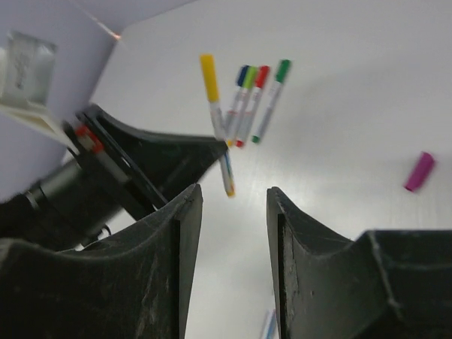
If something struck the purple pen cap near (426, 162) on its left as seen in the photo, would the purple pen cap near (426, 162) move toward the middle or the edge of the frame?

the edge

If the wrist camera rolled 180 degrees about its lens axis, on which side of the yellow cap near (207, 64) would the purple pen cap near (426, 162) appear, left or right?

left

